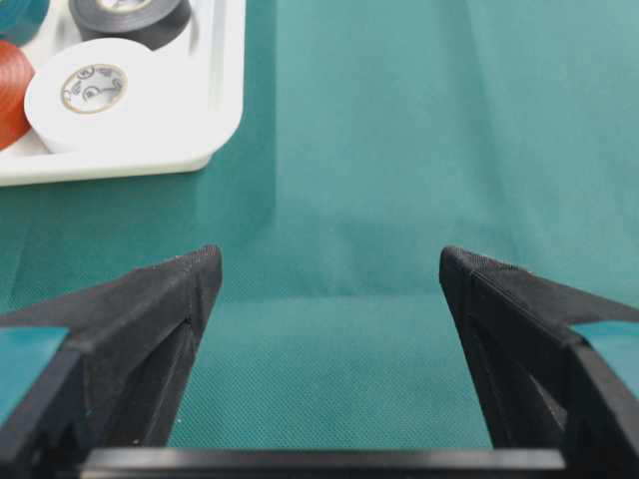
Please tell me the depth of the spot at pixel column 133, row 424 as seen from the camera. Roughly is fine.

13 cm

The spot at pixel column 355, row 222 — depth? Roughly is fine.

31 cm

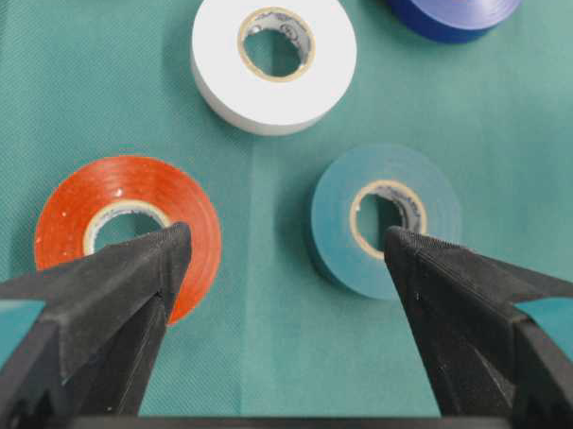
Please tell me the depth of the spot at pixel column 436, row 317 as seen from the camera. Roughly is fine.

14 cm

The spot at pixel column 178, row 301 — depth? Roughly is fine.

25 cm

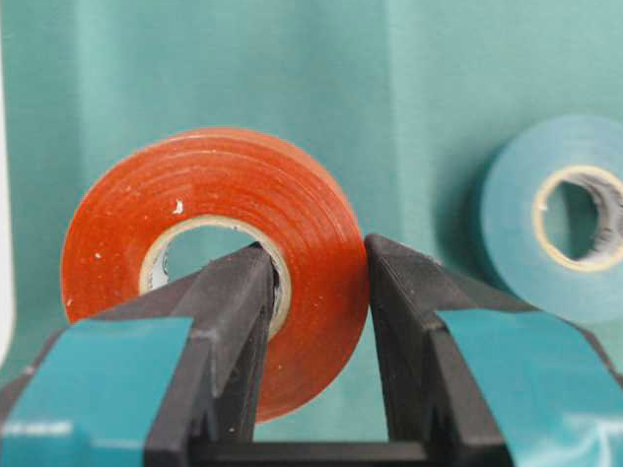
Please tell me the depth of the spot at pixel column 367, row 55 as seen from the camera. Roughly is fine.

24 cm

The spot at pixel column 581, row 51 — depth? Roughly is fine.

24 cm

